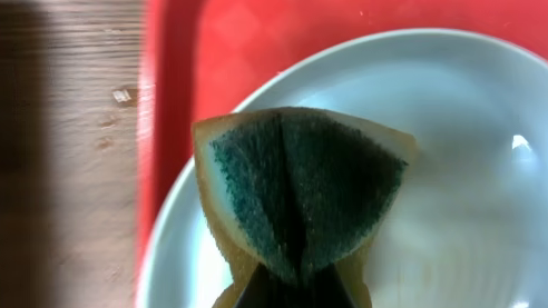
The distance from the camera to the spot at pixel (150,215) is 12.9 cm.
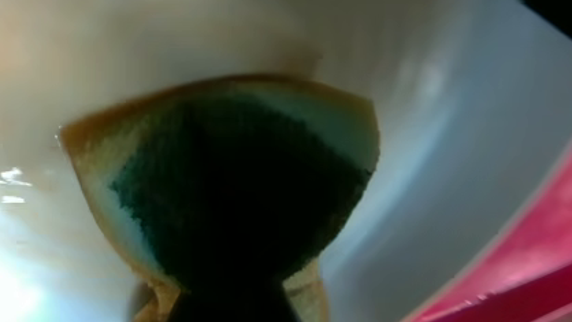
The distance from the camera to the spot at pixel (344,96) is 10.0 cm.
